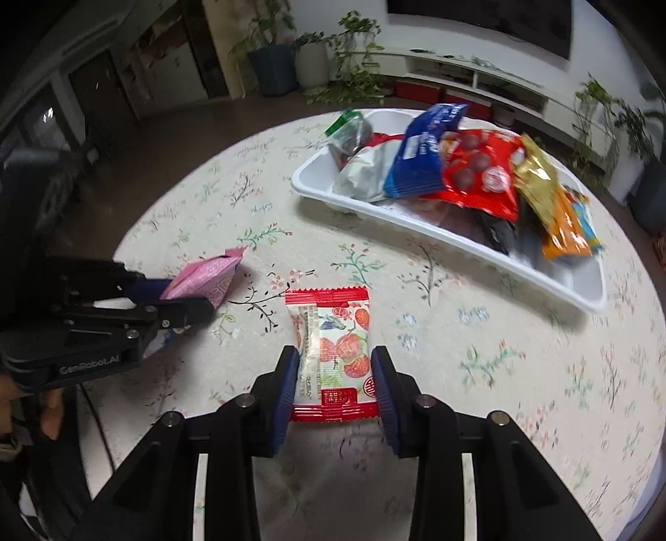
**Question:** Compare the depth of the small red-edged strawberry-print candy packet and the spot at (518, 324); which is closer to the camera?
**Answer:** The small red-edged strawberry-print candy packet.

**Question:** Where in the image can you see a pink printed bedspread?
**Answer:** I'd need a view that shows the pink printed bedspread, and this one doesn't.

